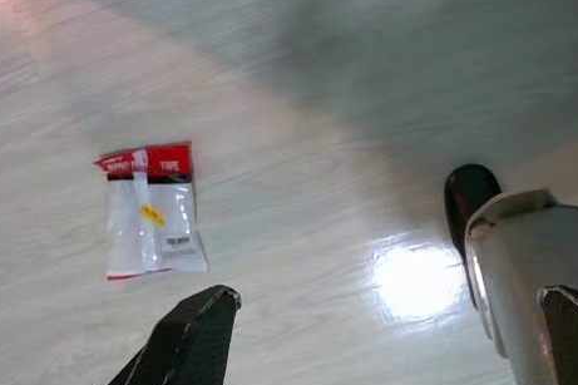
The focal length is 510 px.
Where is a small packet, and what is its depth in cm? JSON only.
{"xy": [149, 178], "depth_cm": 62.7}
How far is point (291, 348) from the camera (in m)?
0.679
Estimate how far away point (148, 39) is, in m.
0.605
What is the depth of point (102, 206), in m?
0.652
